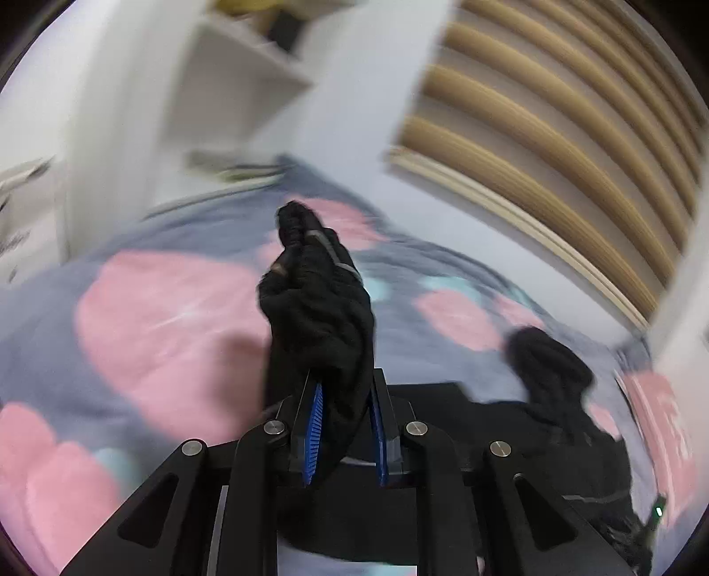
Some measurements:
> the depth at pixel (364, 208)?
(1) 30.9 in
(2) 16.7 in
1
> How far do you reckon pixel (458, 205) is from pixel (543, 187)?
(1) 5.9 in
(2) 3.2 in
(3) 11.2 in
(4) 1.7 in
3
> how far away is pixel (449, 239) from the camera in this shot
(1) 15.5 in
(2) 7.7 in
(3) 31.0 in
3
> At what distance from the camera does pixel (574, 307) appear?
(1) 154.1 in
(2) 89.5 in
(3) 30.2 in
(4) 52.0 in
3
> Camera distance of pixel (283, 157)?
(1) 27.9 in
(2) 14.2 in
1
